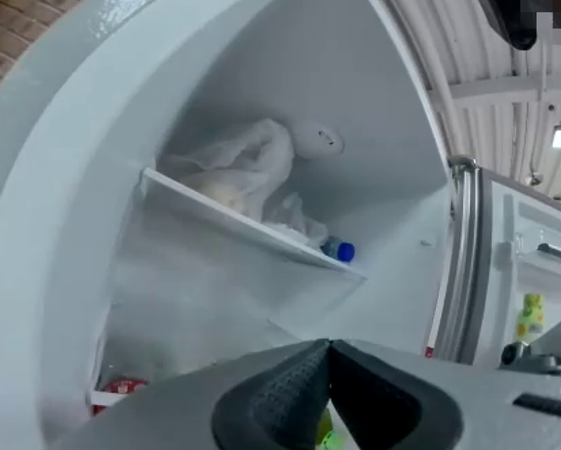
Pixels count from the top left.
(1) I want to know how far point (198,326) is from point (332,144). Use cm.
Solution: Straight-line distance, point (198,326) to point (332,144): 50.8 centimeters.
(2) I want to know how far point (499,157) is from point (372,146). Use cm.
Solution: Straight-line distance, point (499,157) to point (372,146): 229.8 centimeters.
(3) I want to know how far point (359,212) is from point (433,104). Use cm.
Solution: Straight-line distance, point (359,212) to point (433,104): 137.5 centimeters.
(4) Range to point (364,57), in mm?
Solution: From the viewpoint of this photo, point (364,57) is 207 millimeters away.
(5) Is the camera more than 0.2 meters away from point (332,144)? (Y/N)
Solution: Y
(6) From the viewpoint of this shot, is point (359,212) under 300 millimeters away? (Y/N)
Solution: N
